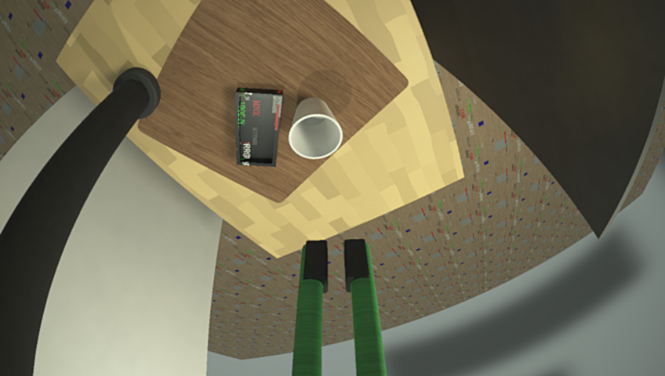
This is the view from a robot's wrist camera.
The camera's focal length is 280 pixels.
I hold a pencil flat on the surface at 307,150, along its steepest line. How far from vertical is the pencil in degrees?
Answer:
9 deg.
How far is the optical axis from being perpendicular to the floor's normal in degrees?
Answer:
45 deg.
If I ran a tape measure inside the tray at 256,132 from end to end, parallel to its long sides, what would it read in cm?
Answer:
13 cm.
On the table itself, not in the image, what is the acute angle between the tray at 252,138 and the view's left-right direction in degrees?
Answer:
79 deg.
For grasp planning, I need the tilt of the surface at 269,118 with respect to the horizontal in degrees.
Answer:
0 deg.
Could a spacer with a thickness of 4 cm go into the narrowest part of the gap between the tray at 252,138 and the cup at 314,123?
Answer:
Nope.
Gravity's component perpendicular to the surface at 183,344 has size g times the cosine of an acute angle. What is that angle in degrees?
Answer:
90 deg.
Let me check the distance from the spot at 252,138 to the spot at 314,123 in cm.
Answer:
11 cm.
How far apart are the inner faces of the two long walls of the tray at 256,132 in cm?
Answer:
6 cm.
